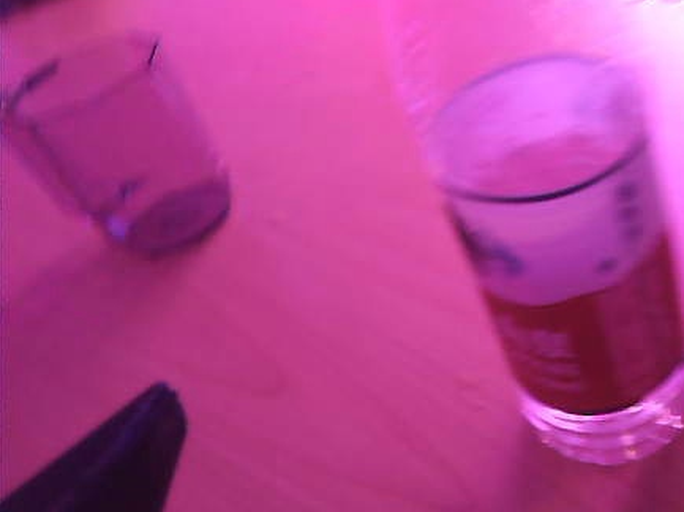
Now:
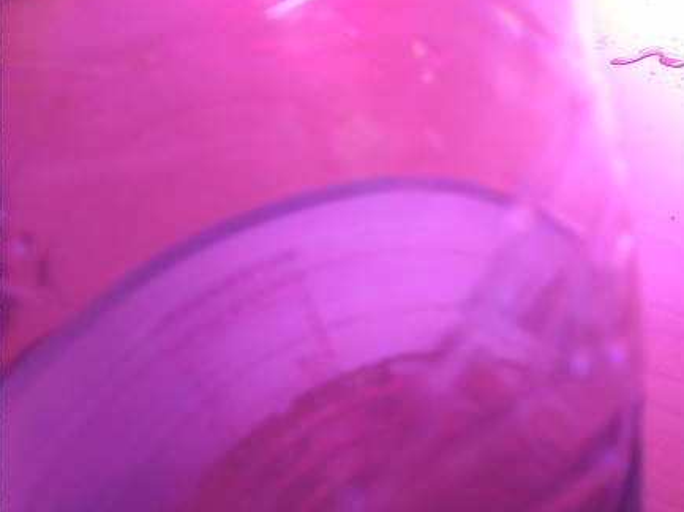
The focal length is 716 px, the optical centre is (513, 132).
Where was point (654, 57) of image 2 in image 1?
out of view
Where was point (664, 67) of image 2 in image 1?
[666, 1]
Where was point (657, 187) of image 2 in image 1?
[665, 85]
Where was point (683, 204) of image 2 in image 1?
[683, 94]
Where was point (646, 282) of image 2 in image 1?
[660, 143]
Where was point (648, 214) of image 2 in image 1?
[659, 102]
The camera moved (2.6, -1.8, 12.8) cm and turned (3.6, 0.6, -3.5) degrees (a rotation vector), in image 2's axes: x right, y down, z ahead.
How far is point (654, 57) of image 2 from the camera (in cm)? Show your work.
Match in image 1: out of view, so can't triangulate
Depth ≈ 39.1 cm
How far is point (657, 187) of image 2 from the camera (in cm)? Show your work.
Match in image 1: (665, 85)
Lens distortion: small
Without the rotation = (665, 85) rotated by (-3.6, -0.6, 3.5) degrees = (658, 139)
Disparity in y = 139 - 187 = -48 px
Pixels from centre = 139 - 132 = 7 px
Depth = (focal length * move down - pixels from centre * move ahead) / disparity = (716 * (-1.8) - 7 * 12.8) / (-48) = (-1288.8 - 89.6) / (-48) = -1378.4 / (-48) = 28.7 cm
